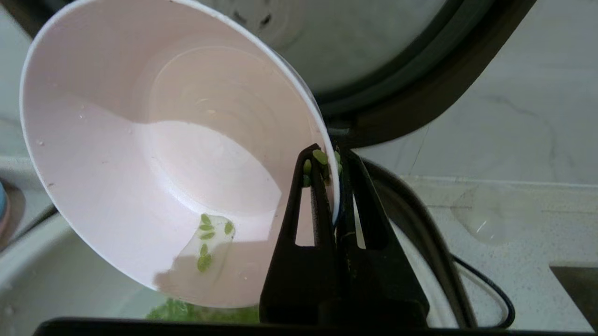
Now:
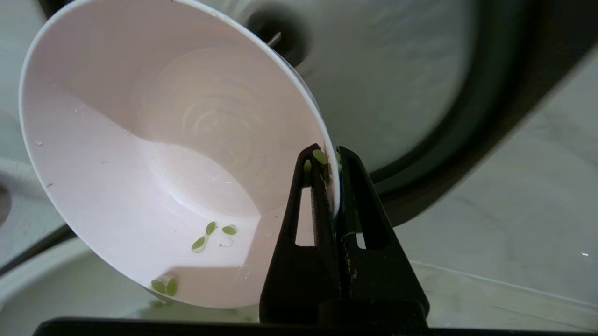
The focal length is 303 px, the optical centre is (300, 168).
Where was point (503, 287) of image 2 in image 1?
[548, 188]
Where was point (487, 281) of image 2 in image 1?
[529, 185]
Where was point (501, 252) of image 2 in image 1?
[544, 150]
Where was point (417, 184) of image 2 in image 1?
[451, 57]
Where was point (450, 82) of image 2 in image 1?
out of view
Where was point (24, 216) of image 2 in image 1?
[41, 209]
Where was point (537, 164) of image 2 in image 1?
[582, 35]
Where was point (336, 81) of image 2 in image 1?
out of view
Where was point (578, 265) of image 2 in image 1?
out of view
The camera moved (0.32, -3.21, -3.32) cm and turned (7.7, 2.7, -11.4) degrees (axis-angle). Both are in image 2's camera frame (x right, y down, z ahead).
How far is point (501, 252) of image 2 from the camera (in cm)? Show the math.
Match in image 1: (544, 150)
Lens distortion: small
Without the rotation = (544, 150) rotated by (-7.7, -2.7, 11.4) degrees = (519, 237)
Shift in x = 519 - 501 = 18 px
Pixels from centre = 519 - 300 = 219 px
Depth = (focal length · move right - pixels from centre · move ahead) / shift = (303 · 0.32 - 219 · (-3.32)) / 18 = (96.96 - (-727.08)) / 18 = 824.04 / 18 = 45.8 cm
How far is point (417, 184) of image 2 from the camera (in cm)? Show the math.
Match in image 1: (451, 57)
Lens distortion: small
Without the rotation = (451, 57) rotated by (-7.7, -2.7, 11.4) degrees = (443, 131)
Shift in y = 131 - 184 = -53 px
Pixels from centre = 131 - 168 = -37 px
Depth = (focal length · move down - pixels from centre · move ahead) / shift = (303 · (-3.21) - (-37) · (-3.32)) / (-53) = (-972.63 - 122.84) / (-53) = -1095.47 / (-53) = 20.7 cm
